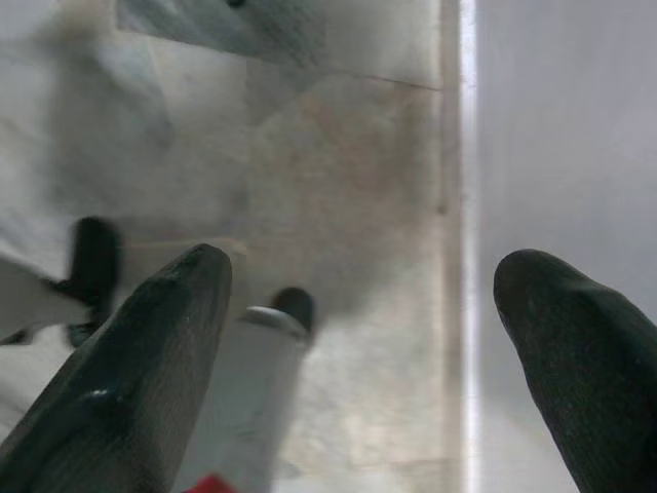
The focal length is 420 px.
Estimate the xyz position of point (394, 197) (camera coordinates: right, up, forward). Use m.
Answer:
(0.099, 0.070, 0.616)

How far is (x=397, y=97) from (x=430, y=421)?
490 millimetres

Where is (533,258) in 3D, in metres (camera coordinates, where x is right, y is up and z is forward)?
(0.045, -0.003, 0.092)

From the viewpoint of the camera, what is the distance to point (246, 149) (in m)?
0.614

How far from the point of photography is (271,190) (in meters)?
0.616

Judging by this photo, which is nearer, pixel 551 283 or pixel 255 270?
pixel 551 283

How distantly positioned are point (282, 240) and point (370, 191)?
148 millimetres

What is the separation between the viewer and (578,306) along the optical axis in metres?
0.072

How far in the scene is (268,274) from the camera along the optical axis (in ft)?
2.036

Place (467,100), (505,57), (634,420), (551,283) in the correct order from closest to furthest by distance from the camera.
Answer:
(634,420), (551,283), (505,57), (467,100)

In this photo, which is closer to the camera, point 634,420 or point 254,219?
point 634,420

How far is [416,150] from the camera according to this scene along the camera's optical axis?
61.4 cm

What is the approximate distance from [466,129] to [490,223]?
0.131 meters

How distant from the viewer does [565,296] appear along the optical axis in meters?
0.076

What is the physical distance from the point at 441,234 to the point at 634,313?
22.16 inches

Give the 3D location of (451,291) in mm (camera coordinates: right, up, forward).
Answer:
(184, -68, 620)

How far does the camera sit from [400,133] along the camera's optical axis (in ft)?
2.011

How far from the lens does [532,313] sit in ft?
0.279

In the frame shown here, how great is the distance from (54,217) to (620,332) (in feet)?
2.374

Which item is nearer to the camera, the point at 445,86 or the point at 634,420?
the point at 634,420

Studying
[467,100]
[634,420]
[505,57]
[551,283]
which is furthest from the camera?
[467,100]

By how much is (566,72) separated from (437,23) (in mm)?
329

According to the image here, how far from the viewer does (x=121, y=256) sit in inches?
24.44
